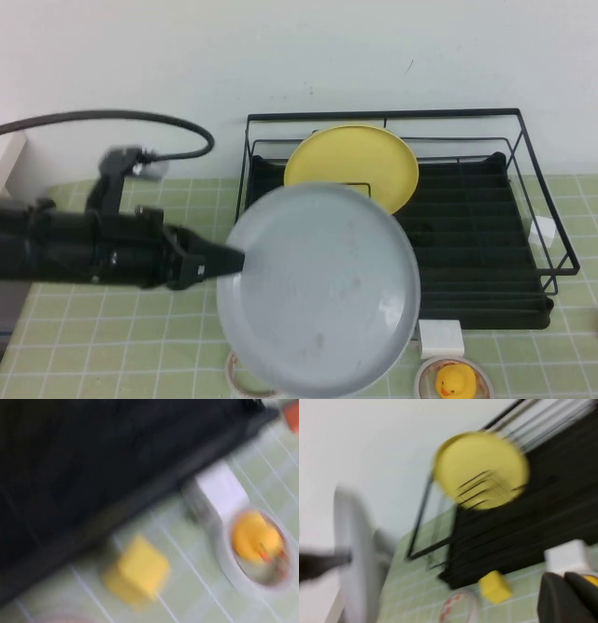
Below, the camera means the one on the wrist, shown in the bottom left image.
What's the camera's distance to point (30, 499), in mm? 353 mm
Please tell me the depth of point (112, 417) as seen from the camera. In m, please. 0.430 m
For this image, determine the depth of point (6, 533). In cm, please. 33.2 cm
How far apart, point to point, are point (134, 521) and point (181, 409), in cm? 15.6 cm
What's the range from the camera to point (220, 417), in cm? 50.3 cm
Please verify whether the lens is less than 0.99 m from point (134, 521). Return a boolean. true
